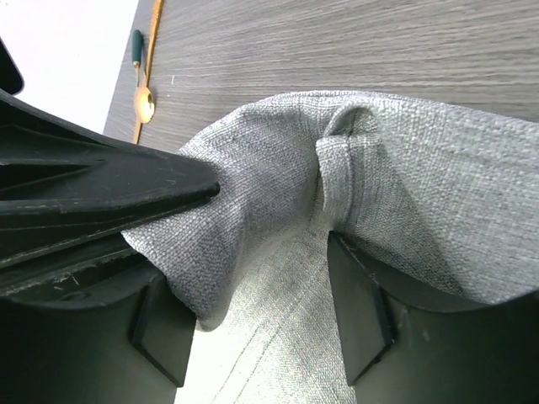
The side offset from the fingertips to the cloth near (429, 183) works out to 5.8cm right.
